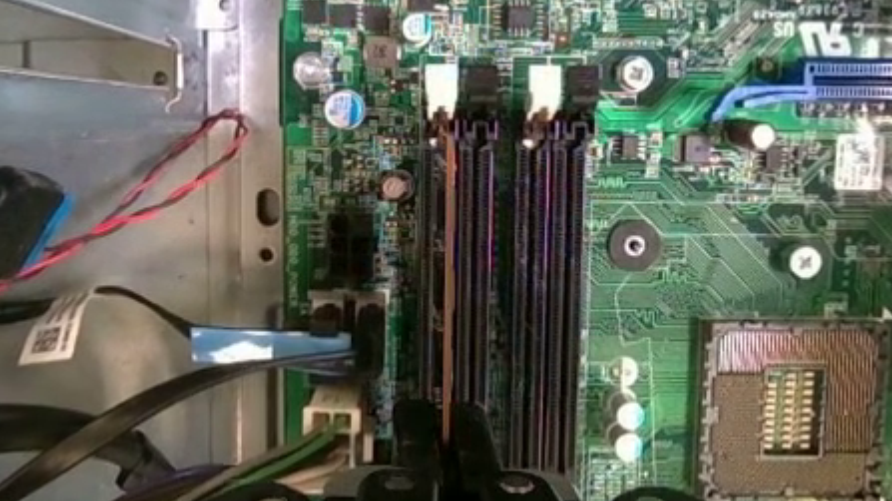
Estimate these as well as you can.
Input: Switching this landscape shot to portrait by rotating it 90 degrees to the right, is the CPU socket below or above the ram?
Output: Below.
Input: Which direction of camera yaw, left or right, would take the CPU socket farther from the middle of the image?
Output: Left.
